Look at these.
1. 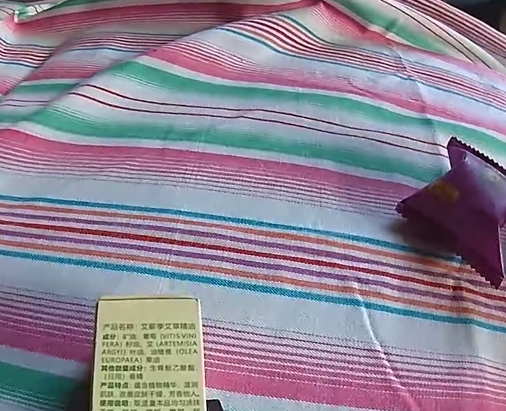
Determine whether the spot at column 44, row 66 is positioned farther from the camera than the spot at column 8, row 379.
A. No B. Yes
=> B. Yes
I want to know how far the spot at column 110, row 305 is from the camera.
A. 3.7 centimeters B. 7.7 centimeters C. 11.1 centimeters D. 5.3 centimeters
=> C. 11.1 centimeters
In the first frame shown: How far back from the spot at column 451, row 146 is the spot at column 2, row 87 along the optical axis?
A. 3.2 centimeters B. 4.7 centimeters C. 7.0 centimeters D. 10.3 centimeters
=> C. 7.0 centimeters
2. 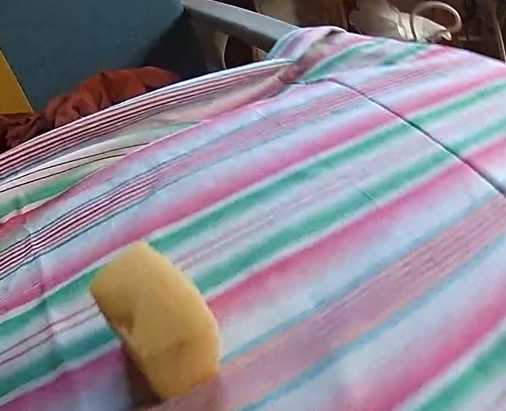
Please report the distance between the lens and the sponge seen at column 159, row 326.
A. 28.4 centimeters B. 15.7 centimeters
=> B. 15.7 centimeters
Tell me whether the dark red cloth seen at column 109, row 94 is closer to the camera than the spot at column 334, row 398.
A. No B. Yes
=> A. No
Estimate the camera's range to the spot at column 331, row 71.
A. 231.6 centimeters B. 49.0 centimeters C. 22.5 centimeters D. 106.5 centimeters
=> B. 49.0 centimeters
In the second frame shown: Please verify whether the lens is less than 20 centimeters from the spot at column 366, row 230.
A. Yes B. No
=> B. No
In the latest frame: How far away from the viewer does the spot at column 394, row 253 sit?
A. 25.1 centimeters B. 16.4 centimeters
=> A. 25.1 centimeters
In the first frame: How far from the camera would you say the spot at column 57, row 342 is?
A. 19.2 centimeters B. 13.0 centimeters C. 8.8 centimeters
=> B. 13.0 centimeters
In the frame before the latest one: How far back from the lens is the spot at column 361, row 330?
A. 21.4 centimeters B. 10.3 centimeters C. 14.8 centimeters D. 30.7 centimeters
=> C. 14.8 centimeters
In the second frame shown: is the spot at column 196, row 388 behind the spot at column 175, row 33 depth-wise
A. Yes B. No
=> B. No
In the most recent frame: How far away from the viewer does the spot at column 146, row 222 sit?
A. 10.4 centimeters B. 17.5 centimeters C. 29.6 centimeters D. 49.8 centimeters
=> C. 29.6 centimeters
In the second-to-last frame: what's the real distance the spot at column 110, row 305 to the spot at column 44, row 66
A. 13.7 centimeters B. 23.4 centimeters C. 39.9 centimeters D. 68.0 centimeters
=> B. 23.4 centimeters
